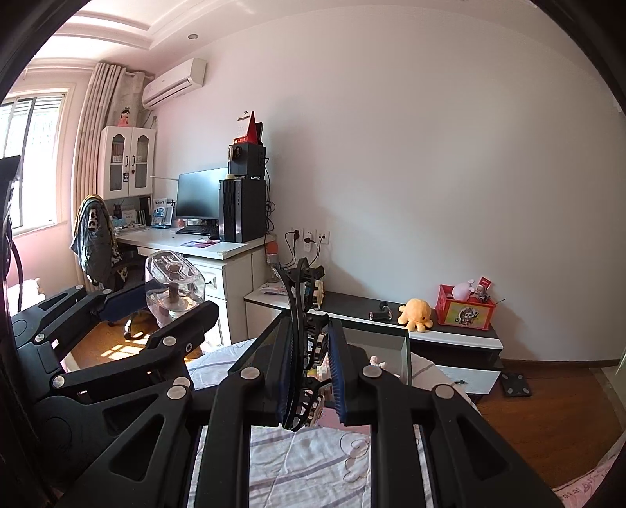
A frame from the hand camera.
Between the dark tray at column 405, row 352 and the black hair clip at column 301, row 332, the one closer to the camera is the black hair clip.
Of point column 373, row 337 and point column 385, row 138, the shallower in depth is point column 373, row 337.
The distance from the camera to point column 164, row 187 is 1.92 meters.
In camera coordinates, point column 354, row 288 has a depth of 1.51 meters.
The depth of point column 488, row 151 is 1.01 meters.
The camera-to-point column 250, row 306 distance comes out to 1.35 meters.
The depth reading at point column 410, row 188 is 1.25 meters.
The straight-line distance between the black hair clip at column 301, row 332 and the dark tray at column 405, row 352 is 0.39 meters.
